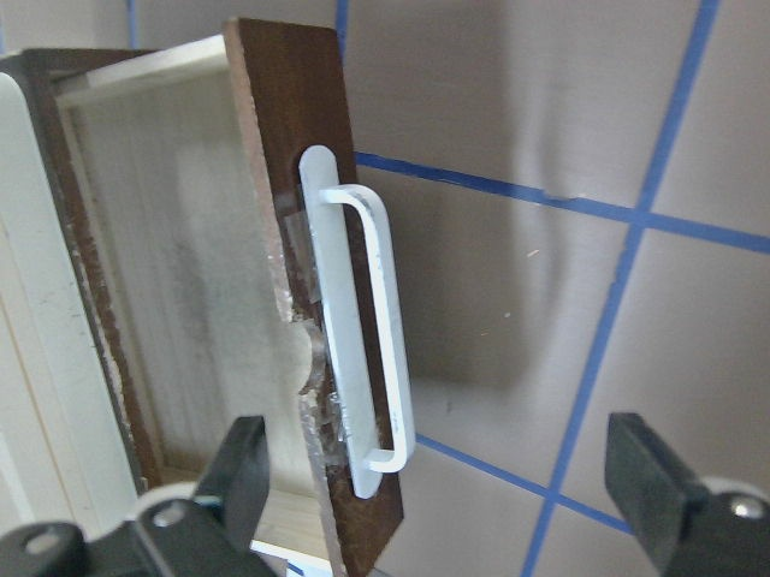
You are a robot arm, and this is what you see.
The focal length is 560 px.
Robot, how far forward along the approach axis is the handle at 325,192 from your fingertips, in centimeters? 13 cm
need to line the fingers up with the handle at 325,192, which way, left or right? left
In the tool frame, what's the up-or-down component of the offset to the handle at 325,192 from the tool axis, in centimeters? 6 cm up
